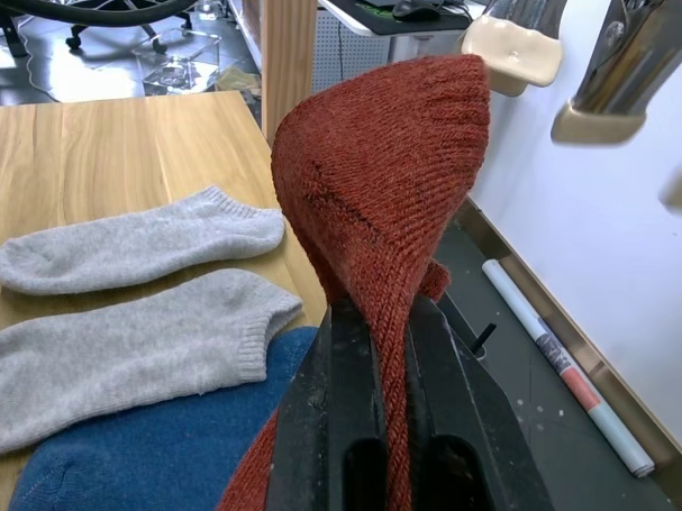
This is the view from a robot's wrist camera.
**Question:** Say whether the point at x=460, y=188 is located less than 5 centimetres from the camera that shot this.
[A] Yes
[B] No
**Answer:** [B] No

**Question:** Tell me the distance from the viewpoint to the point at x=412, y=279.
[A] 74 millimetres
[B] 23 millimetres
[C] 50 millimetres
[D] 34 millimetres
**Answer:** [A] 74 millimetres

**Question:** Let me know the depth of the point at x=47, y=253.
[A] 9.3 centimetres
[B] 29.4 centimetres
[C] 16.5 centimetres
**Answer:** [B] 29.4 centimetres

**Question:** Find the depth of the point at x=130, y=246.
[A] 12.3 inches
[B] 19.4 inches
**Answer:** [A] 12.3 inches

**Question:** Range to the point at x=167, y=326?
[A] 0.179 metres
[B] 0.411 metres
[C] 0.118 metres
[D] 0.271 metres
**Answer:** [D] 0.271 metres

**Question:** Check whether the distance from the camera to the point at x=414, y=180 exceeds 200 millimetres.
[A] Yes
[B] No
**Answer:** [B] No

